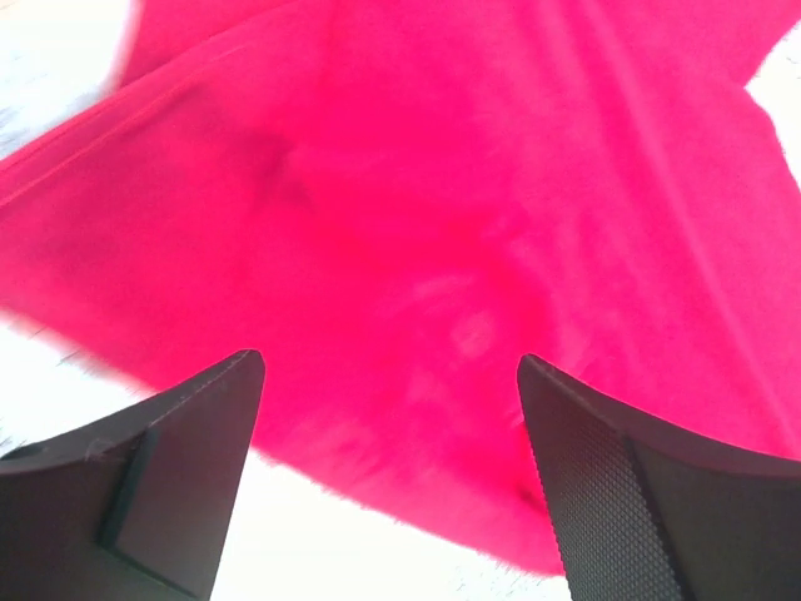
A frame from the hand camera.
Prompt: Forward distance along the gripper's pointing direction, fingertips to the pink-red fabric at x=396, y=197? Roughly is fine.
Response: approx. 0.10 metres

Prompt: gripper axis vs the pink-red fabric: inside 0.03 metres? True or false?
Response: true

